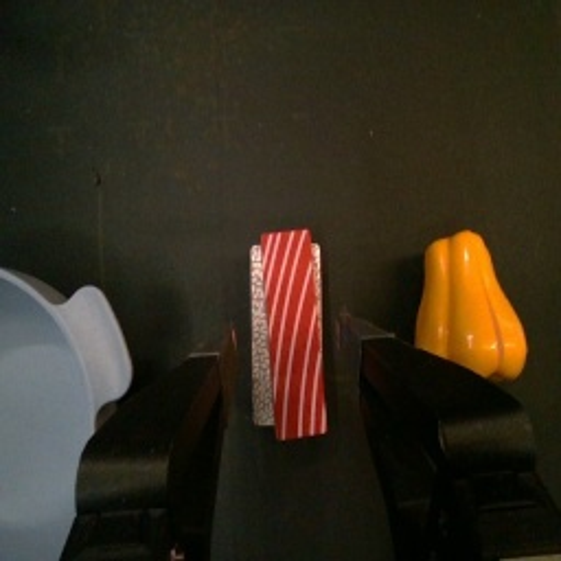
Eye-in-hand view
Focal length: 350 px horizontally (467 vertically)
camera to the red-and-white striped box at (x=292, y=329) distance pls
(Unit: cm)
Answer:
~16.5 centimeters
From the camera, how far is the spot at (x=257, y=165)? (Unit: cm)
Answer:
~19.6 centimeters
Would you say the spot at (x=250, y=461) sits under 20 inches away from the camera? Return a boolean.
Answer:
true
